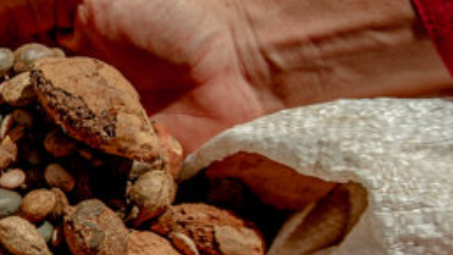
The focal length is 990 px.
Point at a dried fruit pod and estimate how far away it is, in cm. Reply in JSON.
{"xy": [95, 106], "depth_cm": 43.4}
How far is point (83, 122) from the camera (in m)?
0.432
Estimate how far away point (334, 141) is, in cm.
45.9
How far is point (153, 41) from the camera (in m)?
0.506
